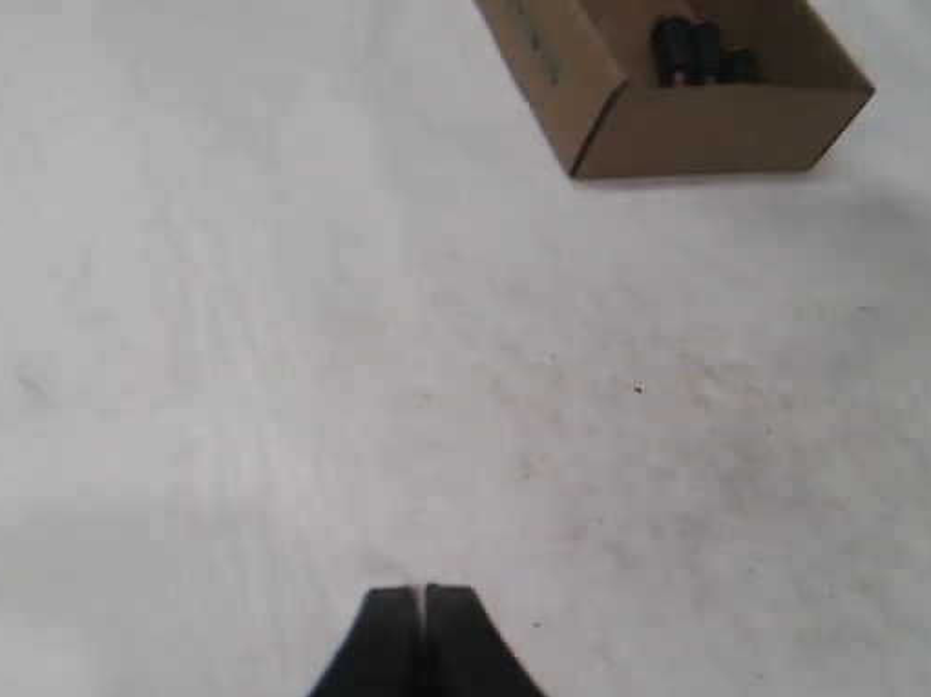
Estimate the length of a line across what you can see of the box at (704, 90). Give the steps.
Actual size ≈ 16.0 cm
Edges: (521, 90), (873, 90)
Size in pixels = 873 - 521 = 352 px
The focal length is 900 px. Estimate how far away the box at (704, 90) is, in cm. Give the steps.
Depth = focal length * actual size / size in pixels = 900 * 16.0 / 352 = 40.9 cm
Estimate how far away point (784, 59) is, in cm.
45.3
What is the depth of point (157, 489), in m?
0.264
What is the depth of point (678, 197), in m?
0.410
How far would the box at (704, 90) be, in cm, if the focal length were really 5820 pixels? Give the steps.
Depth = focal length * actual size / size in pixels = 5820 * 16.0 / 352 = 264.5 cm
